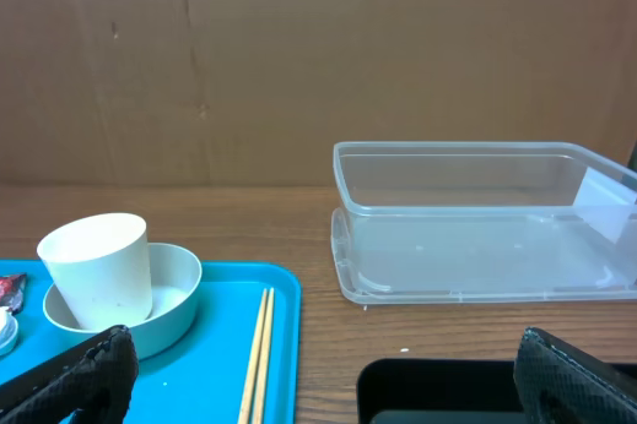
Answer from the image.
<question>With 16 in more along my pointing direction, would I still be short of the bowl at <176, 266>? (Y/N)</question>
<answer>N.</answer>
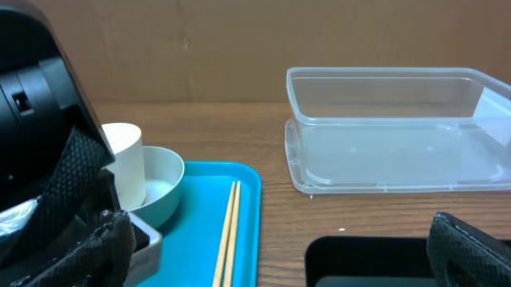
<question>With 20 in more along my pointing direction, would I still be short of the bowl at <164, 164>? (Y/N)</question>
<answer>N.</answer>
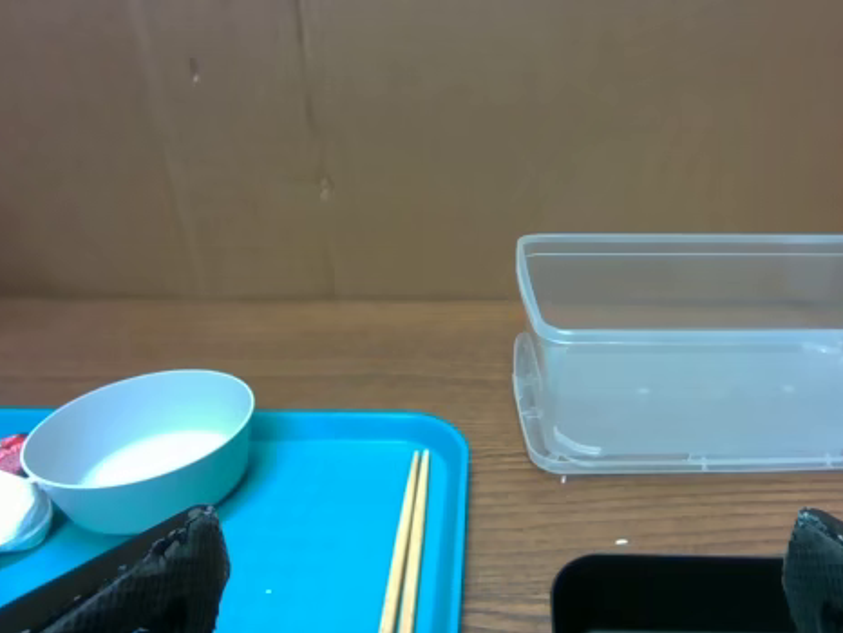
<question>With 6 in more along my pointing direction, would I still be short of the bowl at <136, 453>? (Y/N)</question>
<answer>Y.</answer>
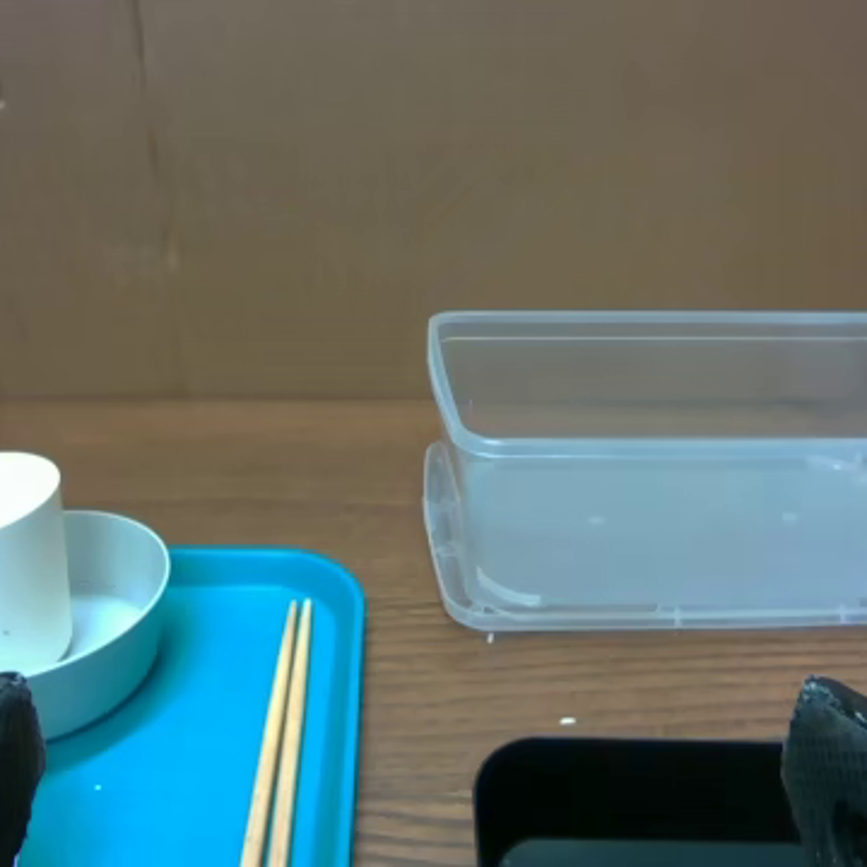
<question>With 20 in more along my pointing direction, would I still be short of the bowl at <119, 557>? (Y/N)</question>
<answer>N.</answer>
